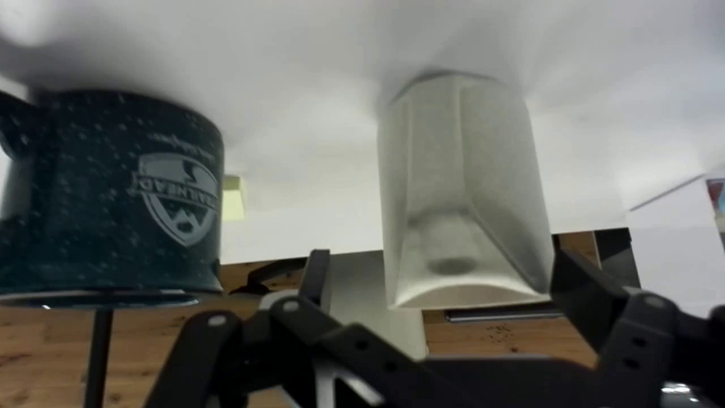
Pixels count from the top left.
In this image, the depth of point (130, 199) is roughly 18 centimetres.
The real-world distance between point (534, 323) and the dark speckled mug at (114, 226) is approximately 191 centimetres.
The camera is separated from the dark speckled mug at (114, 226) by 17 centimetres.
